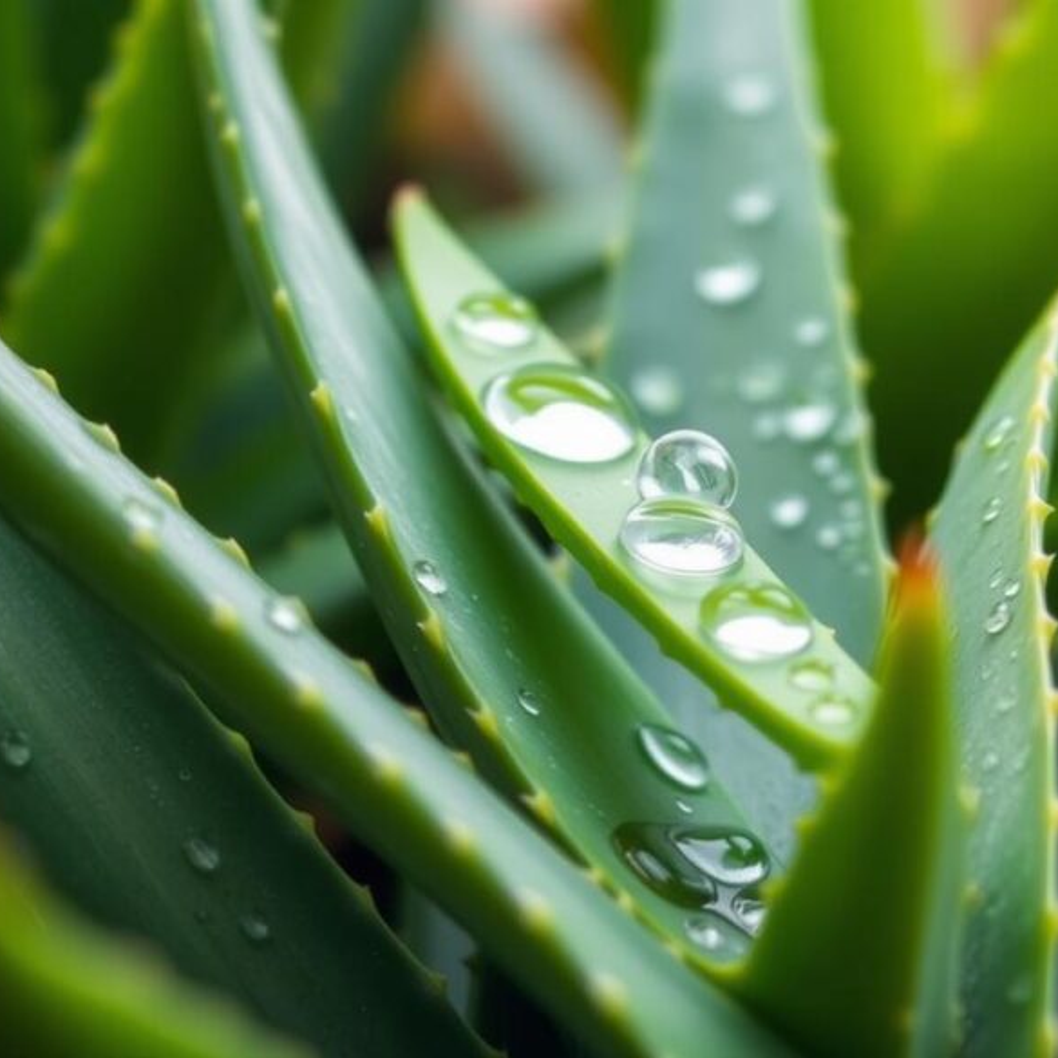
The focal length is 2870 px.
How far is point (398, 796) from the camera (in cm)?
15.7
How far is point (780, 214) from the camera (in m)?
0.233
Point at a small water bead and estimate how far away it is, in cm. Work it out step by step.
Pixel: (559, 413)
Opposite edges: (485, 389), (635, 438)
Size in pixels = √((635 − 485)² + (438 − 389)²) = 158 px
Physical size ≈ 1.1 cm
Distance = focal length × physical size / size in pixels = 2870 × 1.1 / 158 = 20.0 cm
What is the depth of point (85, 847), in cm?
17.2
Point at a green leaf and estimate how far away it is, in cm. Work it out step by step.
Pixel: (612, 501)
Opposite edges: (395, 217), (840, 751)
Size in pixels = √((840 − 395)² + (751 − 217)²) = 695 px
Physical size ≈ 4.3 cm
Distance = focal length × physical size / size in pixels = 2870 × 4.3 / 695 = 17.8 cm
